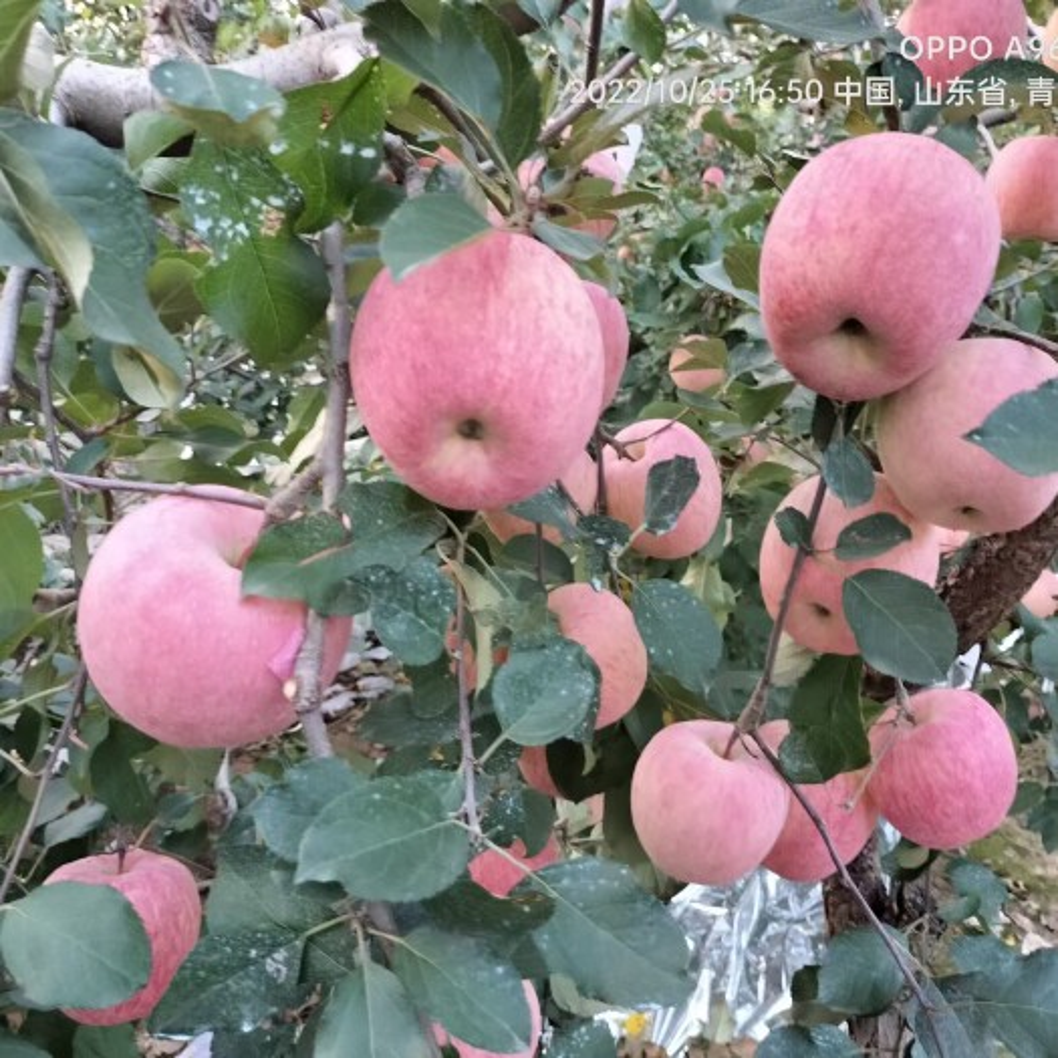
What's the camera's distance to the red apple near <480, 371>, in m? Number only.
0.465
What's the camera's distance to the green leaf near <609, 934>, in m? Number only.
0.467
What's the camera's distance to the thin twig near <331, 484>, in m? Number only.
0.488
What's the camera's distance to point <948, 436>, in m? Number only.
0.578
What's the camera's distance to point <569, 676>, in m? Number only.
0.504
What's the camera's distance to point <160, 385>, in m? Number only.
0.615
